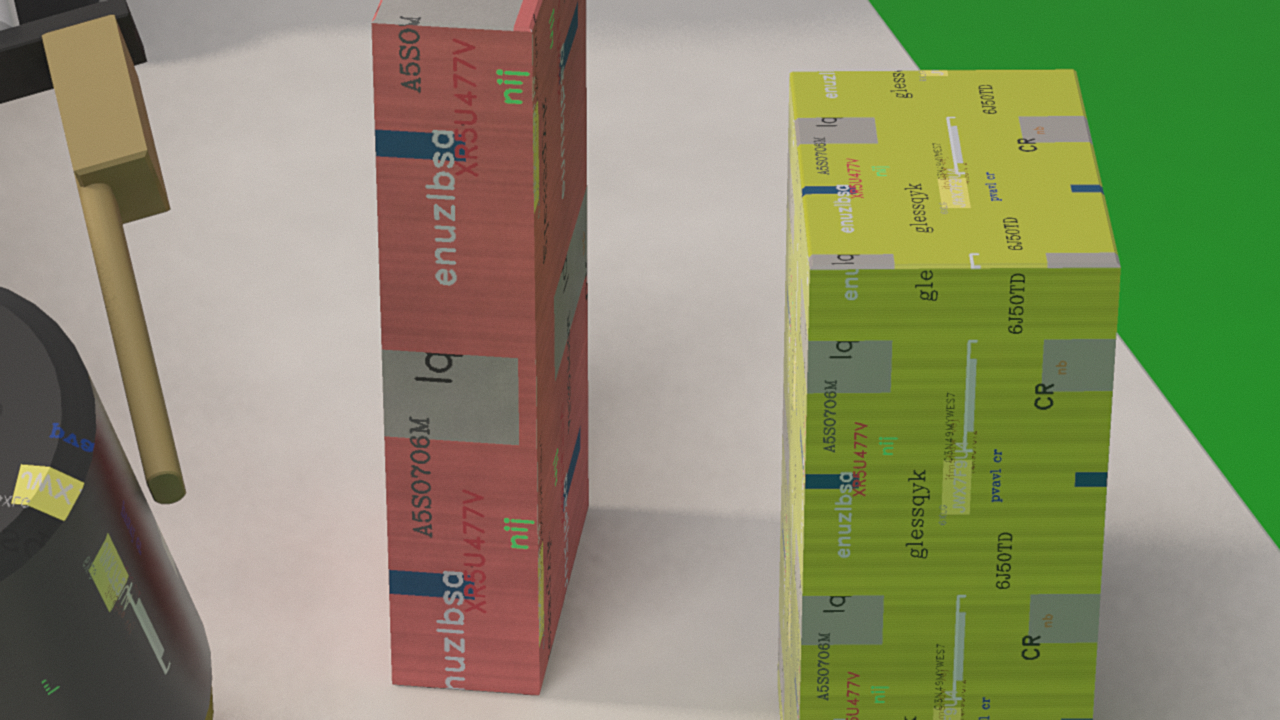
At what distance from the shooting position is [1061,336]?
0.974m

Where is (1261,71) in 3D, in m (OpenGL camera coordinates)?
(0.401, 0.186, -2.920)

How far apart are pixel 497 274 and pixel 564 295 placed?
0.192ft

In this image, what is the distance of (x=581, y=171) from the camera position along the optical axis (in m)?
1.143

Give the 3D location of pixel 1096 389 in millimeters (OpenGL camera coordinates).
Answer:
(99, -6, -980)

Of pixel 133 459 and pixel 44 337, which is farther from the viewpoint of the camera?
pixel 133 459

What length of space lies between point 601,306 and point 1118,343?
0.486 ft

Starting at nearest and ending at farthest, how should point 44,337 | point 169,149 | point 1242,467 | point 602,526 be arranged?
point 44,337
point 602,526
point 169,149
point 1242,467

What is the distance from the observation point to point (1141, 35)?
9.731ft

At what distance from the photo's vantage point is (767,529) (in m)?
1.196

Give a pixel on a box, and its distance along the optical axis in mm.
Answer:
(481, 331), 1077 mm

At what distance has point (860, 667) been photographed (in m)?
1.015

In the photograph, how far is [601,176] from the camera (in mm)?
1371

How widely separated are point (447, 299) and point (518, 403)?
3.2 cm

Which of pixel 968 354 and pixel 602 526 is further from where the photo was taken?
pixel 602 526

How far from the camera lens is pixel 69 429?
3.092 ft

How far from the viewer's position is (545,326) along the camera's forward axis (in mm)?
1093

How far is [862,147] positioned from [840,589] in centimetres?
9.9
